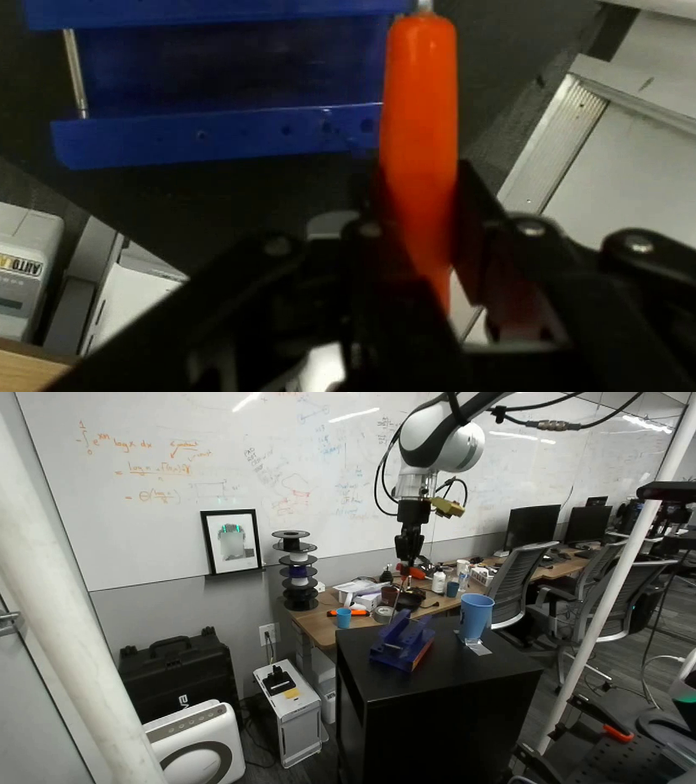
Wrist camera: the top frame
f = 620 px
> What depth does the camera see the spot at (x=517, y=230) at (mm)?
129 millimeters.
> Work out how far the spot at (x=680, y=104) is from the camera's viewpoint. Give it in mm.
1399 millimeters.
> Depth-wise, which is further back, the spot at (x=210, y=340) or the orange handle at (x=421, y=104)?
The orange handle at (x=421, y=104).
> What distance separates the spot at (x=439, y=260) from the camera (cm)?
15.4 centimeters.
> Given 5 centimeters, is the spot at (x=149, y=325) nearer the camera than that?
No.
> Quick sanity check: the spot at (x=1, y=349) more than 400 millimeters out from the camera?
Yes.
